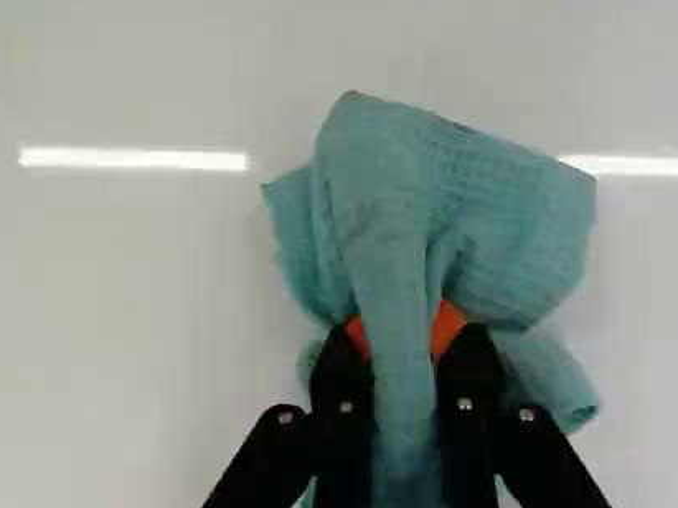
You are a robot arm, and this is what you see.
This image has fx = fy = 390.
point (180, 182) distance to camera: 240 mm
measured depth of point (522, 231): 151 mm
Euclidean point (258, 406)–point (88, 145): 181 mm
